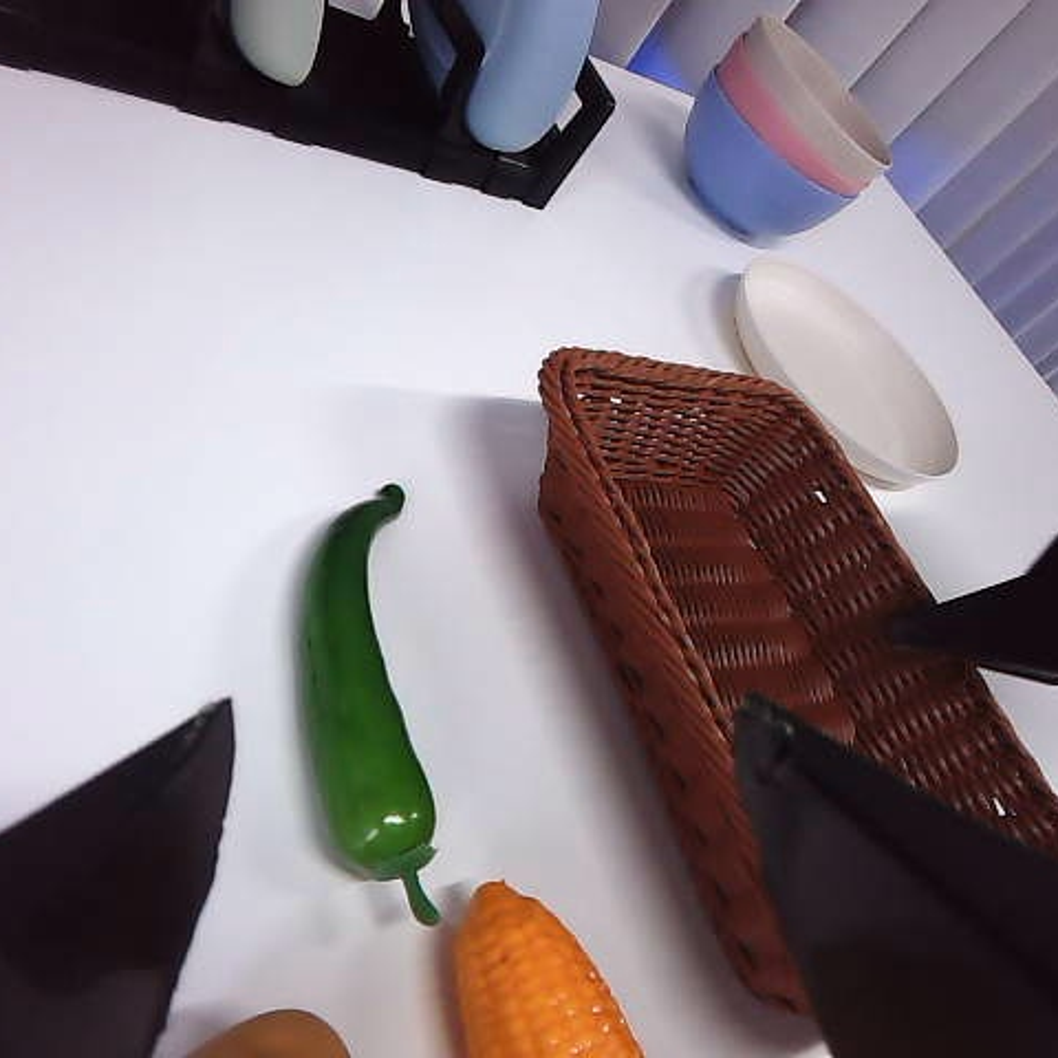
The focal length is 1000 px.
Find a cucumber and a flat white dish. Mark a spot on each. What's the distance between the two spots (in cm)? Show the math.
Cucumber: at (360, 704), depth ≈ 31.4 cm
Flat white dish: at (843, 375), depth ≈ 74.4 cm
Difference across the image ≈ 34.8 cm
Depth difference = 74.4 − 31.4 = 43.0 cm
Straight-line distance = √(difference across the image² + depth difference²) = √(34.8² + 43.0²) = 55.3 cm
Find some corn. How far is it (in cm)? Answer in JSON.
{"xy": [536, 984], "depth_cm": 27.3}
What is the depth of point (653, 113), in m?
0.842
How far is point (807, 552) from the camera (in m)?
0.480
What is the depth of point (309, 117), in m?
0.520
